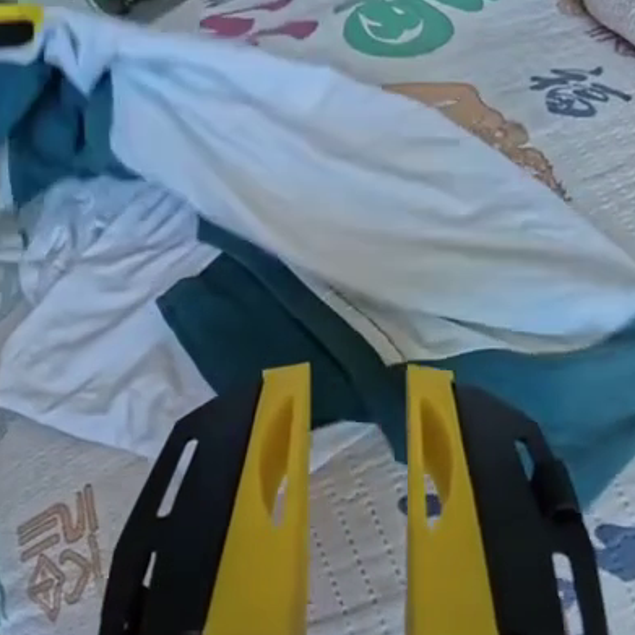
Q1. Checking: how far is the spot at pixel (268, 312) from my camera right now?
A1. Roughly 25.1 centimetres

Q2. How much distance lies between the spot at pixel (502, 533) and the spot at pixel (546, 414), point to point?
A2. Roughly 13.2 centimetres

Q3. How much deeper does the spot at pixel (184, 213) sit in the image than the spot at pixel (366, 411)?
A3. Roughly 11.6 centimetres

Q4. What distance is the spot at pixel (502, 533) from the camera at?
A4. Roughly 6.7 centimetres

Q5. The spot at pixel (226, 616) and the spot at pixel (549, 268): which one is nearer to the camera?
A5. The spot at pixel (226, 616)

